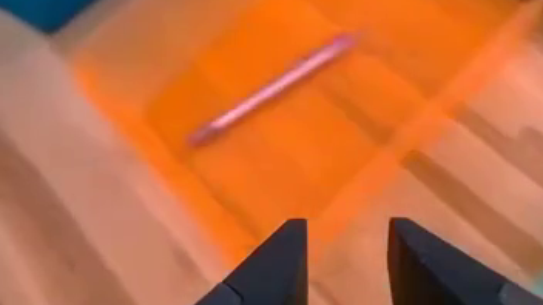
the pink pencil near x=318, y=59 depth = 34 cm
